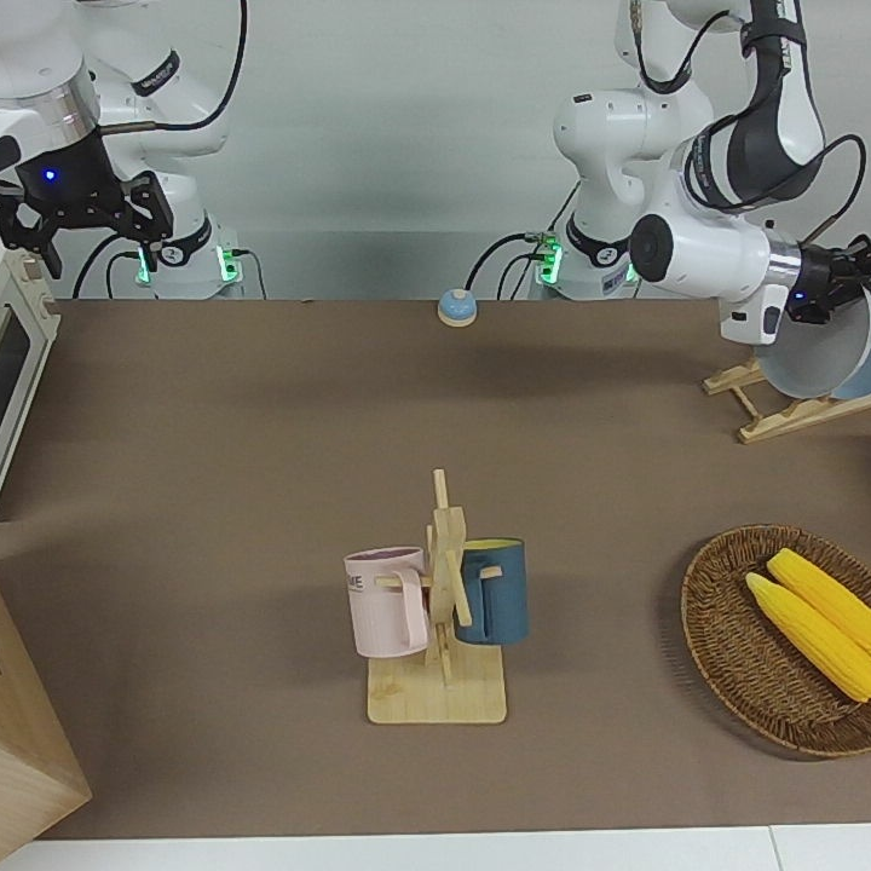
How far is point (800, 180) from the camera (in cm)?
72.4
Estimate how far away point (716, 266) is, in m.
0.790
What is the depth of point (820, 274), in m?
0.851
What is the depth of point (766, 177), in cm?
72.1
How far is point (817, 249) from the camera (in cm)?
85.7
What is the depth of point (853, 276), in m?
0.897
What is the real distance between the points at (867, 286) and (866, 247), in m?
0.082
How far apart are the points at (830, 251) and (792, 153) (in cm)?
20.8
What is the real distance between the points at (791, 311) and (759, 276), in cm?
16.6
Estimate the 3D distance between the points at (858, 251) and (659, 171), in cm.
25.6
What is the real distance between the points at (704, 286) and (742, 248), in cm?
5.5
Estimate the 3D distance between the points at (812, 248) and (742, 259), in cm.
11.9
